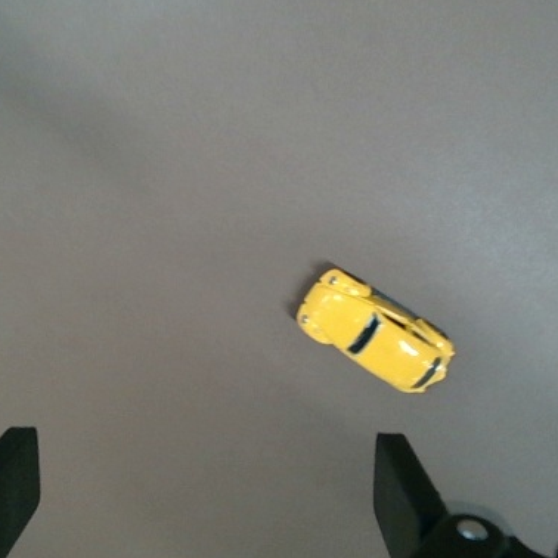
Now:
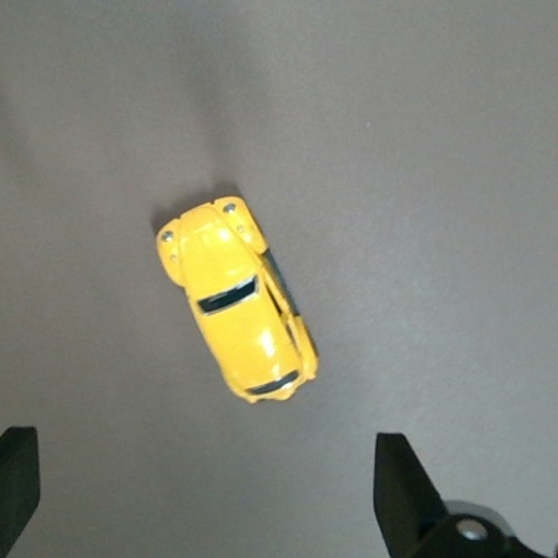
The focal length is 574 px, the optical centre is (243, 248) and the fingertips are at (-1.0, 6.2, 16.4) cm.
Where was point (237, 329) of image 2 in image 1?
[383, 352]
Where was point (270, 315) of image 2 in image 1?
[398, 332]
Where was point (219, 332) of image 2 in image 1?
[372, 360]
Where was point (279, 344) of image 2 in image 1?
[416, 346]
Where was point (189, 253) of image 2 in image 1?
[324, 321]
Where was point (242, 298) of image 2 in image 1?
[374, 332]
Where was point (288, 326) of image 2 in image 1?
[415, 332]
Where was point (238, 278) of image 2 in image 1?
[363, 321]
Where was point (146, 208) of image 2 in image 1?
[280, 305]
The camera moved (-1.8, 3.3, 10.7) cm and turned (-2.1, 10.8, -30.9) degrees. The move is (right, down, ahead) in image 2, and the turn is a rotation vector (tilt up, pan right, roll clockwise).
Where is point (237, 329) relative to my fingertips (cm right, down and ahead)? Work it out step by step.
In image 1: (383, 352)
Lens distortion: small
Without the rotation = (383, 352) rotated by (2.1, -10.8, 30.9) degrees = (211, 357)
Disparity in y = 357 - 329 = 28 px
Pixels from centre = 357 - 248 = 109 px
Depth = (focal length * move down - pixels from centre * move ahead) / disparity = (574 * 3.3 - 109 * 10.7) / 28 = (1894.2 - 1166.3) / 28 = 727.9 / 28 = 26.0 cm
Right of the camera = (x - centre x) * depth / focal length = (237 - 243) * 26.0 / 574 = -0.3 cm
Down from the camera = (y - centre y) * depth / focal length = (329 - 248) * 26.0 / 574 = 3.7 cm
Offset = (right, down, depth) - fingertips = (-0.3, 3.7, 26.0) - (-1.0, 6.2, 16.4) = (0.7, -2.5, 9.6) cm
Between the fingers? no
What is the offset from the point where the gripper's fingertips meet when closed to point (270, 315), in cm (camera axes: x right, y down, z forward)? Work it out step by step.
In image 1: (398, 332)
Lens distortion: small
Without the rotation = (398, 332) rotated by (2.1, -10.8, 30.9) degrees = (234, 347)
Disparity in x = 234 - 270 = -36 px
Pixels from centre = 234 - 243 = -9 px
Depth = (focal length * move right - pixels from centre * move ahead) / disparity = (574 * (-1.8) - (-9) * 10.7) / (-36) = (-1033.2 - (-96.3)) / (-36) = -936.9 / (-36) = 26.0 cm
Right of the camera = (x - centre x) * depth / focal length = (270 - 243) * 26.0 / 574 = 1.2 cm
Down from the camera = (y - centre y) * depth / focal length = (315 - 248) * 26.0 / 574 = 3.0 cm
Offset = (right, down, depth) - fingertips = (1.2, 3.0, 26.0) - (-1.0, 6.2, 16.4) = (2.2, -3.2, 9.6) cm
Between the fingers? no
